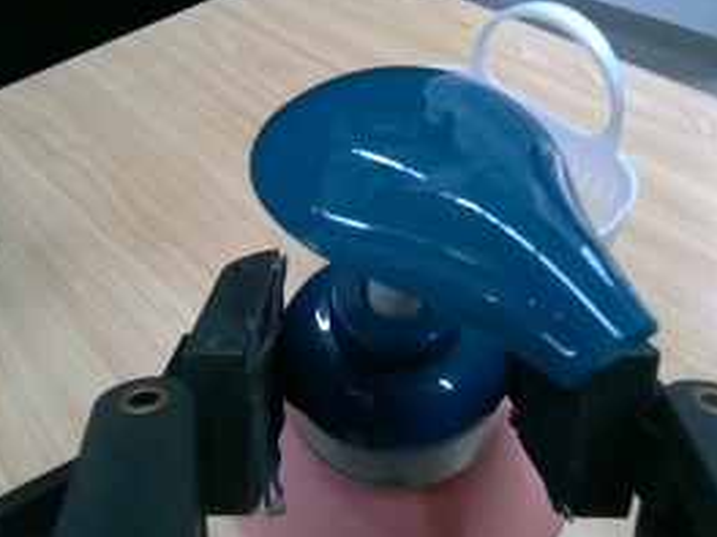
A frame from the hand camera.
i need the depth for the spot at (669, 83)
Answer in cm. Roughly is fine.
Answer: 46 centimetres, roughly.
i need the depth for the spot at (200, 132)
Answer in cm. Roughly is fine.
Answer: 45 centimetres, roughly.
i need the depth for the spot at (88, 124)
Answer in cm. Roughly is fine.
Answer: 46 centimetres, roughly.
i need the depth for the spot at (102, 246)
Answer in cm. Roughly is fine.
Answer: 37 centimetres, roughly.
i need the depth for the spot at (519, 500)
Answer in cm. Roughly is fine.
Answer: 10 centimetres, roughly.
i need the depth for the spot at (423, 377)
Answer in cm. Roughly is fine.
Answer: 9 centimetres, roughly.
